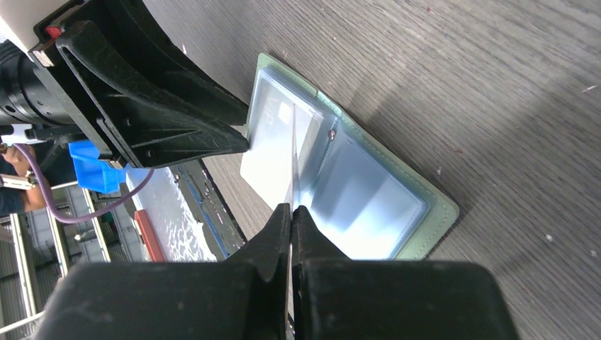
**Question:** Compute the norm of the vector from the spot at <495, 173> to the spot at <203, 164>. I need it in inches.
**Answer:** Roughly 13 inches

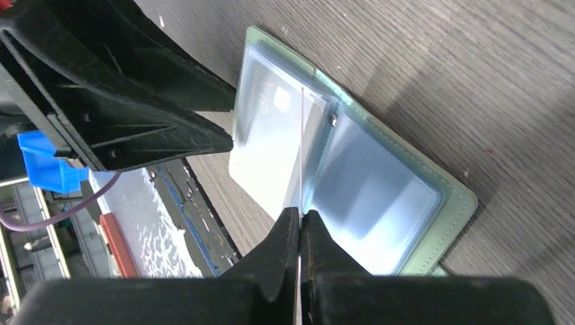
**Question:** Compute the norm of the vector from the spot at <481, 93> to the spot at <60, 200>. I need it in inches.
**Answer:** Roughly 189 inches

